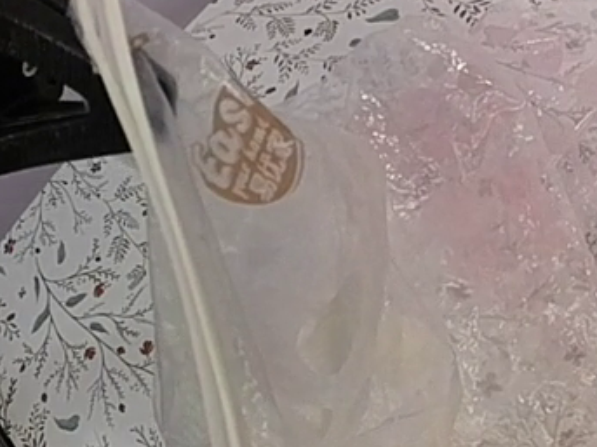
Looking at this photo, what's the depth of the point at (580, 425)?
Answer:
11.6 inches from the camera.
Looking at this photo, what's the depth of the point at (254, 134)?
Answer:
4.7 inches from the camera.
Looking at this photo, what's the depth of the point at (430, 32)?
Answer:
19.1 inches from the camera.
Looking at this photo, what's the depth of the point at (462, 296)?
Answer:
13.7 inches from the camera.
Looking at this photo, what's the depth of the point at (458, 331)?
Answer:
13.4 inches from the camera.
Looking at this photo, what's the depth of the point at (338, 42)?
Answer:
20.5 inches from the camera.
